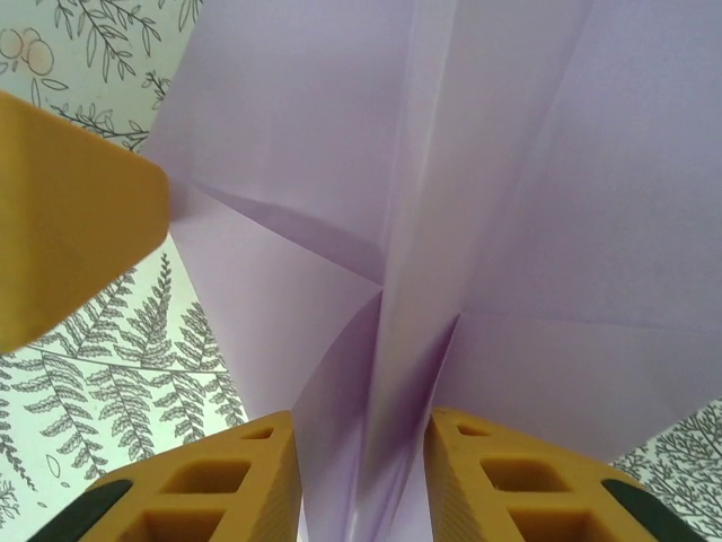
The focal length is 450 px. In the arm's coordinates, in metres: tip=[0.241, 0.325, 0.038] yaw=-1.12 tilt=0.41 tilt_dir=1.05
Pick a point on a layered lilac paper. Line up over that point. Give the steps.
Layered lilac paper: pixel (452, 203)
Where the gripper would land: (378, 405)
Gap right in the image ≈ 0.016 m
Gap up in the image ≈ 0.048 m
Image right, in the arm's axes = (cos(yaw), sin(yaw)) = (cos(-1.12), sin(-1.12)) = (0.436, -0.900)
Image up, in the arm's axes = (-sin(yaw), cos(yaw)) = (0.900, 0.436)
Move = gap right × image right + gap up × image up = 0.016 × (0.436, -0.900) + 0.048 × (0.900, 0.436) = (0.050, 0.007) m
Target = tip + move = (0.241, 0.325) + (0.050, 0.007) = (0.291, 0.332) m
Distance to move = √(0.050² + 0.007²) = 0.050 m
Lined up to begin with (within 0.02 m)? 0.050 ≥ 0.02, so no
